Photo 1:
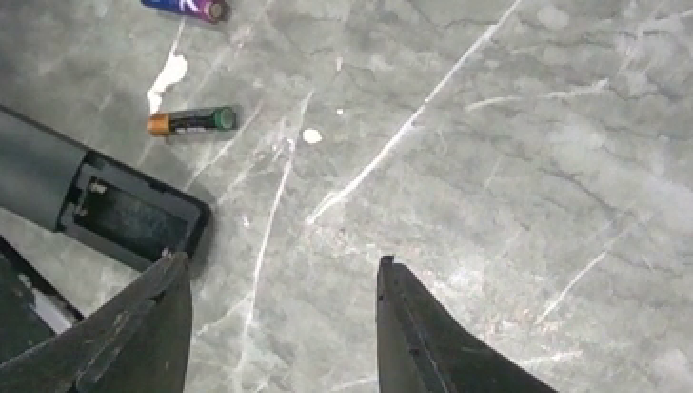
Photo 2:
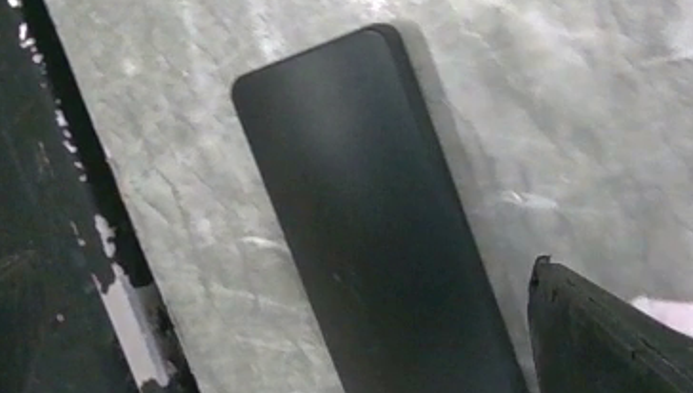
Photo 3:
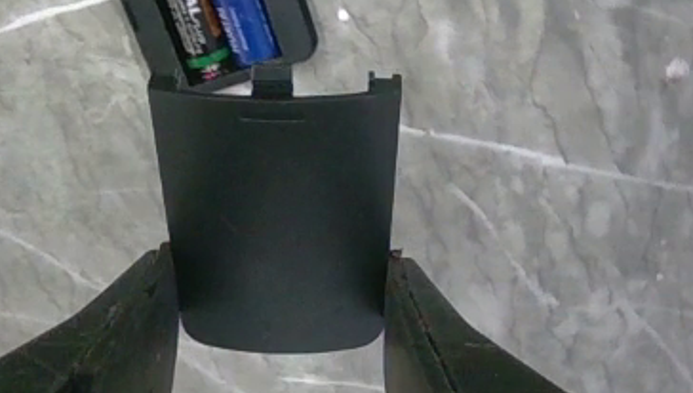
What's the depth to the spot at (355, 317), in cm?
15.4 cm
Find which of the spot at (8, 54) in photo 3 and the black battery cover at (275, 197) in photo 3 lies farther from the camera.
the spot at (8, 54) in photo 3
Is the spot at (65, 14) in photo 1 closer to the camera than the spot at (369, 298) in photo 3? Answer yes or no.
no
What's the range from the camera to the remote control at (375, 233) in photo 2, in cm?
17.2 cm
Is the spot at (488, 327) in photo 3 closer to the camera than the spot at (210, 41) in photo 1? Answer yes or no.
yes
